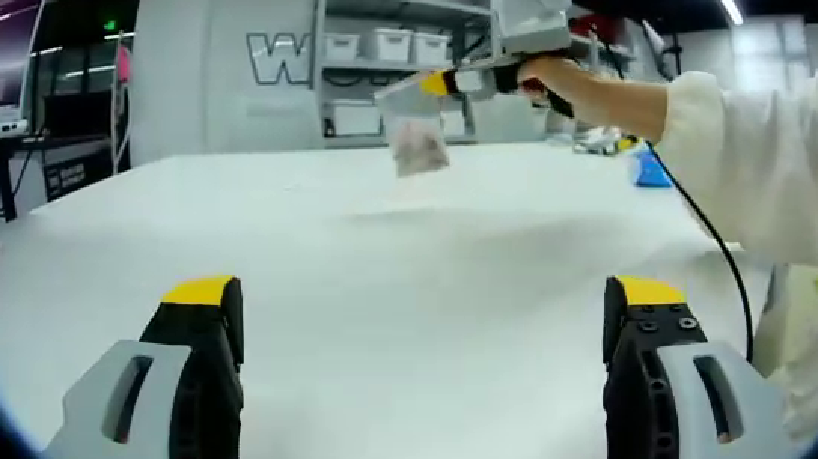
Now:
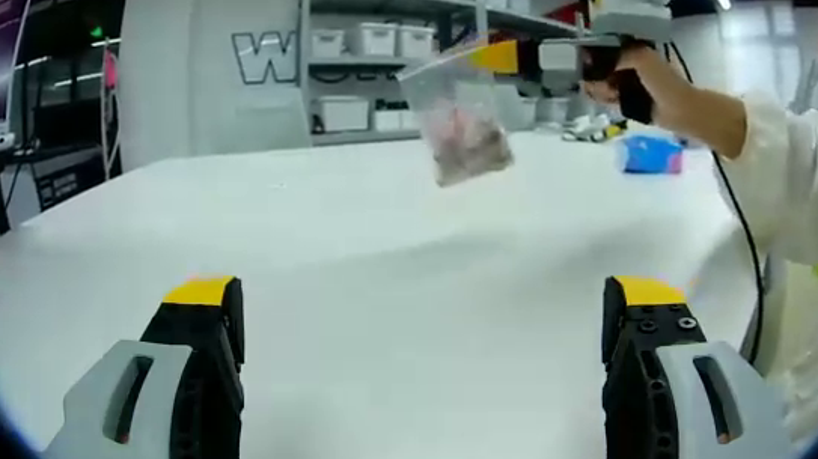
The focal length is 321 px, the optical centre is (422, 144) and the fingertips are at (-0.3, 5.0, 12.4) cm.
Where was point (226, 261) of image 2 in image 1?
[228, 259]
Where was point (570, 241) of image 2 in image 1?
[572, 246]
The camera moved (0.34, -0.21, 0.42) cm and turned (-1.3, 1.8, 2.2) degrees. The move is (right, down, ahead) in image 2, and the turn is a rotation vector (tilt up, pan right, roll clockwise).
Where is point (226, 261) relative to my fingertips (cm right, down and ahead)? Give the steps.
Match in image 1: (228, 259)
Lens distortion: too large to triangulate
Depth by eye ≈ 23.4 cm
Right of the camera ≈ -17.5 cm
Down from the camera ≈ 10.5 cm
From the fingertips = (right, down, depth) − fingertips = (-17.5, 10.5, 23.4) − (-0.3, 5.0, 12.4) = (-17.2, 5.5, 11.0) cm
Between the fingers? no
